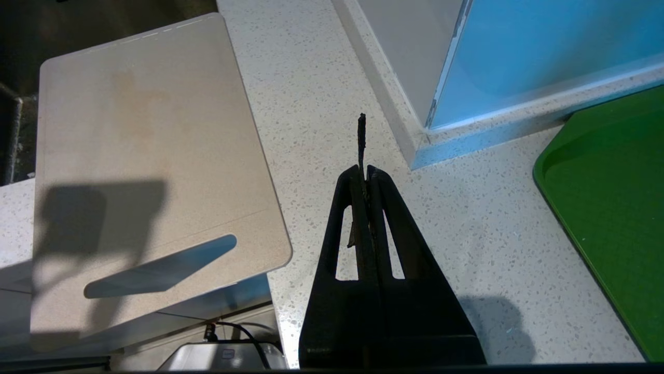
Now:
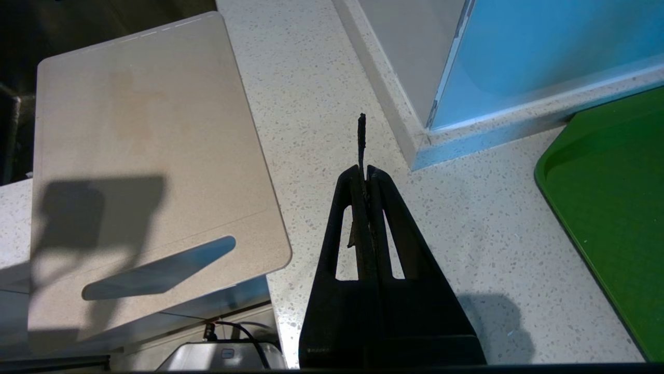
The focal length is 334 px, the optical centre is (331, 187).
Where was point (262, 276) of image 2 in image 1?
[263, 274]
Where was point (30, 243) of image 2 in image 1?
[33, 244]
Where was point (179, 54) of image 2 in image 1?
[181, 54]
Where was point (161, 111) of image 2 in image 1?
[163, 111]
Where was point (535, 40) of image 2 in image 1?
[532, 40]
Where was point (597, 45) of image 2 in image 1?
[594, 45]
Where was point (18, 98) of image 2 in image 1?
[20, 100]
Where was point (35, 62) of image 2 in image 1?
[38, 63]
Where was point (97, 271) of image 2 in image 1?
[99, 269]
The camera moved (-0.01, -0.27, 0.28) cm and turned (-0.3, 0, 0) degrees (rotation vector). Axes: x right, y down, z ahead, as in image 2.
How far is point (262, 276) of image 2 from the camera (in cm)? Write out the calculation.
Same point in image 1: (263, 274)
Lens distortion: small
With the camera's turn undone = (263, 274) rotated by (0.3, 0, 0) degrees = (263, 272)
Parallax in y = 272 - 276 = -4 px, too small to triangulate
Depth by eye: about 33.3 cm
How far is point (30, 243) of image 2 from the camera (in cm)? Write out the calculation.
Same point in image 1: (33, 244)
Lens distortion: small
With the camera's turn undone = (33, 244) rotated by (0.3, 0, 0) degrees = (33, 242)
Parallax in x = 33 - 30 = 3 px, too small to triangulate
Depth by eye: about 35.4 cm
